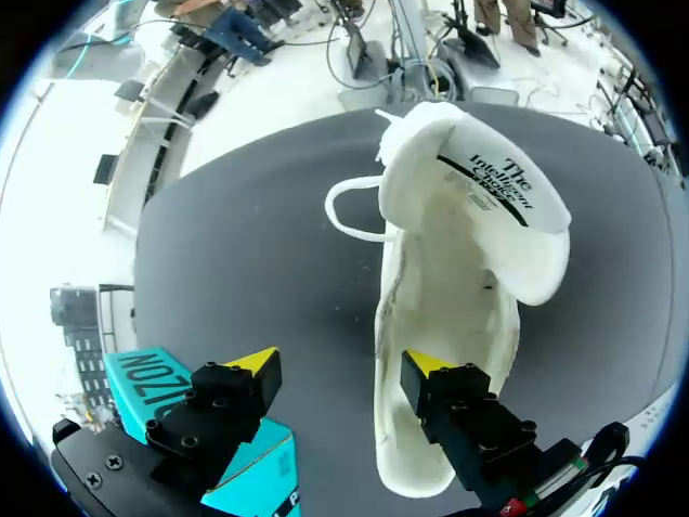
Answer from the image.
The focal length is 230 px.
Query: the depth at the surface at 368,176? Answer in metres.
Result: Roughly 0.223 metres from the viewpoint.
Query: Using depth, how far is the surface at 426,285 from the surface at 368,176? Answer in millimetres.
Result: I'd say 136 millimetres.
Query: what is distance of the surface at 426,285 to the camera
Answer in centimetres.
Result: Looks like 13.6 centimetres.
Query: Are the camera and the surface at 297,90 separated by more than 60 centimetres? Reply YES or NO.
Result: YES
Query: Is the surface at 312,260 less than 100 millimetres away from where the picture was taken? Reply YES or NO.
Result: NO
